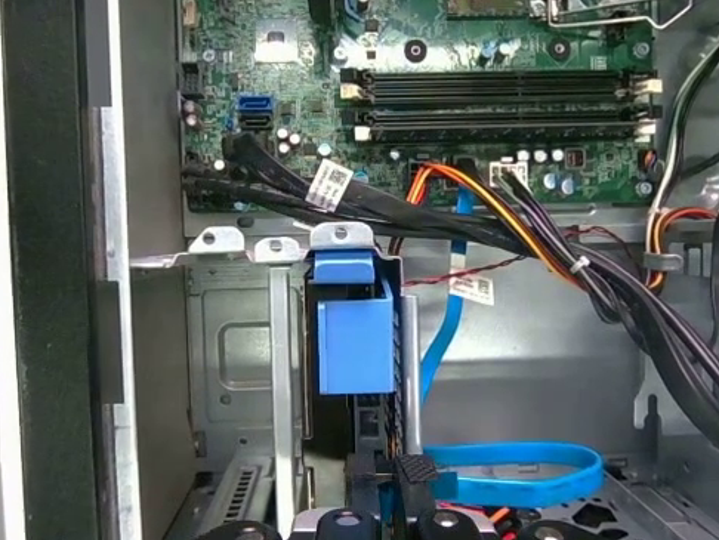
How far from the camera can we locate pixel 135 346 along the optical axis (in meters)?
0.155

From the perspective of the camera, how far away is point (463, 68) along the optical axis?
0.301 m

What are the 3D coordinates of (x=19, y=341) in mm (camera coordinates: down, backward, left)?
(18, -143, 84)

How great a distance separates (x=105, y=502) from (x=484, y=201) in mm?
186

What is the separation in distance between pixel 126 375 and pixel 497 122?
215 mm

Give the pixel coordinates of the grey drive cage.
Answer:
[235,339]

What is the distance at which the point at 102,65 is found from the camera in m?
0.146

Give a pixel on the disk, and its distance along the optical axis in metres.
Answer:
(355, 339), 0.164 metres

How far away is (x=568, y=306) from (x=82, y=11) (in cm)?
27.6

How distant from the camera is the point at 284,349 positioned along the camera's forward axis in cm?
16.5

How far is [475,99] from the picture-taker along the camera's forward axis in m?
0.292

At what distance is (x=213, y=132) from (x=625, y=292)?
0.206 m

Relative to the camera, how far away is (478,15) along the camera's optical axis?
11.74 inches

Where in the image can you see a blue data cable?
(545, 491)

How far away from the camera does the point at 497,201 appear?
255 mm

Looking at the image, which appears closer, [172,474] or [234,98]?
[172,474]

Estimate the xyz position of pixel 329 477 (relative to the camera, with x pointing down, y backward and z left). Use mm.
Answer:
(60, -171, 9)

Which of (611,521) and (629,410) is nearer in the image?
(611,521)

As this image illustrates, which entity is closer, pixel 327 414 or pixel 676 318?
pixel 327 414

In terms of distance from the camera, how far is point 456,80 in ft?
0.961
